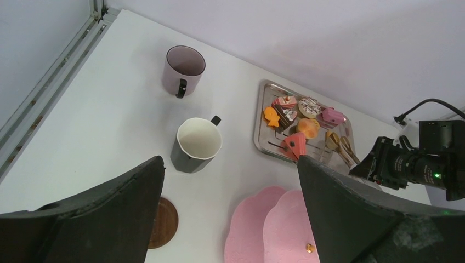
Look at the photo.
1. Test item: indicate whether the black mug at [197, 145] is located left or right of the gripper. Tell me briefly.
The black mug at [197, 145] is positioned to the gripper's left.
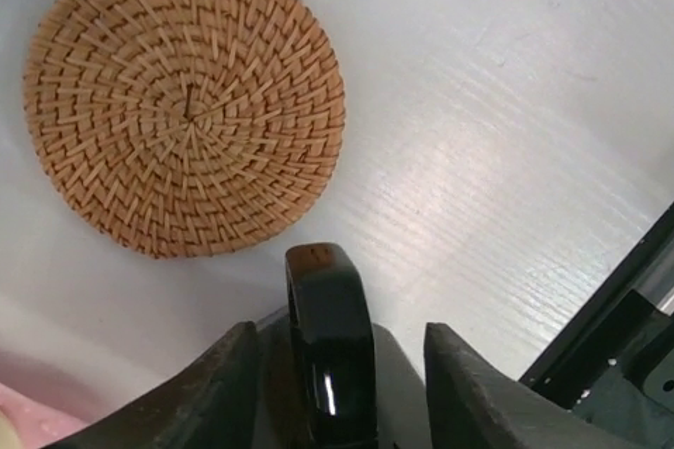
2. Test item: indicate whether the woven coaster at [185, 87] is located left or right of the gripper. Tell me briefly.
The woven coaster at [185, 87] is positioned to the gripper's left.
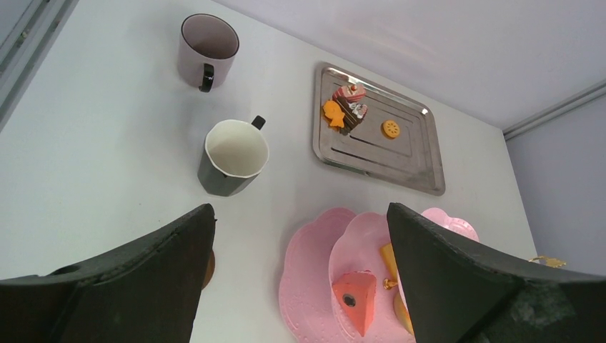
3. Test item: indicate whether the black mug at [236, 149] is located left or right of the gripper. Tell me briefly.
The black mug at [236, 149] is positioned to the gripper's left.
